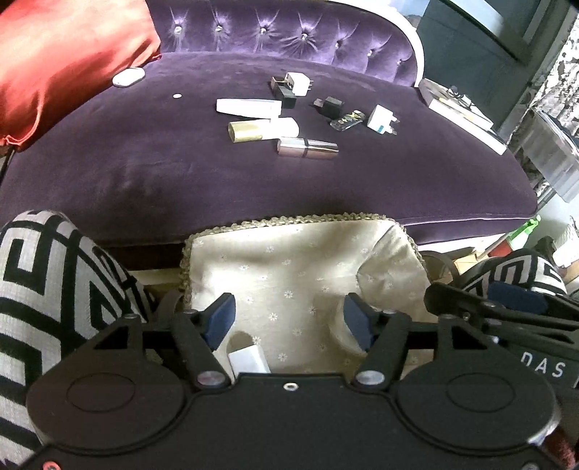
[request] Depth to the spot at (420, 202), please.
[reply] About 13.0 in from the camera.
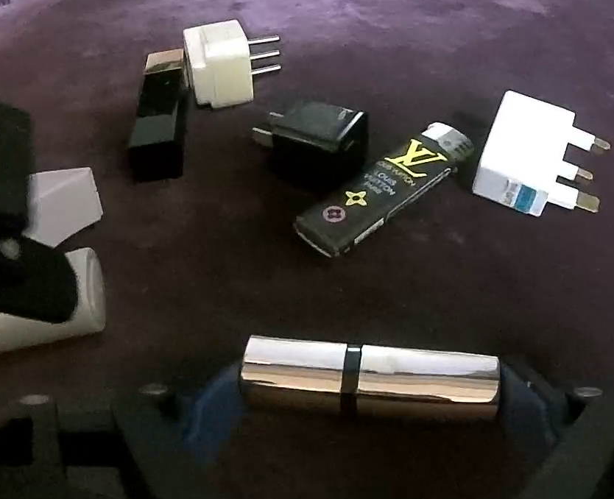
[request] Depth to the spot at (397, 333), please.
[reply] About 6.6 in from the camera.
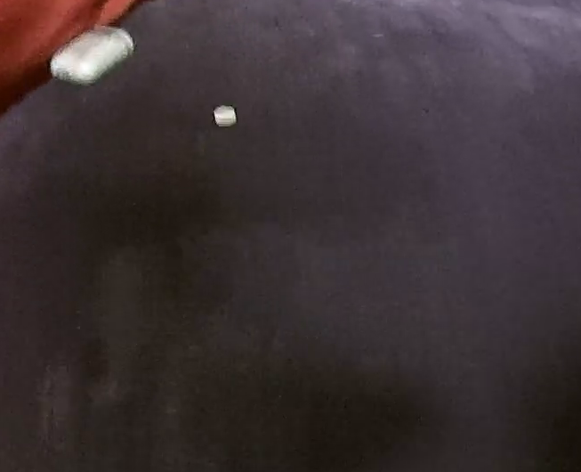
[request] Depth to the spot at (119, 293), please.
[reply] About 11.4 in from the camera.
